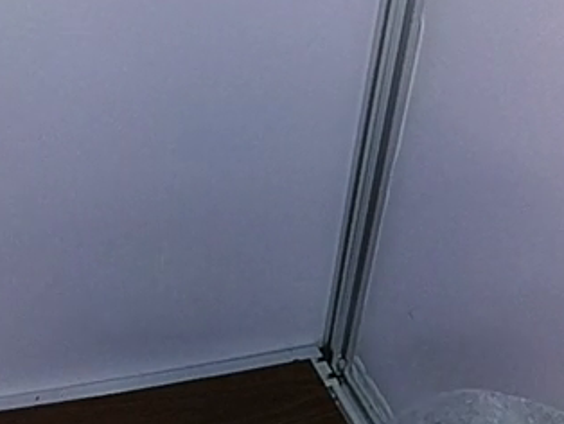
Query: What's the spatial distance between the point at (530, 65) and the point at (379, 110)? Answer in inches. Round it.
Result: 8 inches.
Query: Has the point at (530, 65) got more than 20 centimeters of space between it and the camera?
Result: Yes.
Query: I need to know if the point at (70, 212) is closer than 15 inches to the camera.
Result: No.
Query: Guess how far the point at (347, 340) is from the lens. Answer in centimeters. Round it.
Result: 71 centimeters.
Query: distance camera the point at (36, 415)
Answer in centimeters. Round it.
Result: 58 centimeters.
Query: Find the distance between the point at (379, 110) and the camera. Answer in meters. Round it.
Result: 0.58 meters.
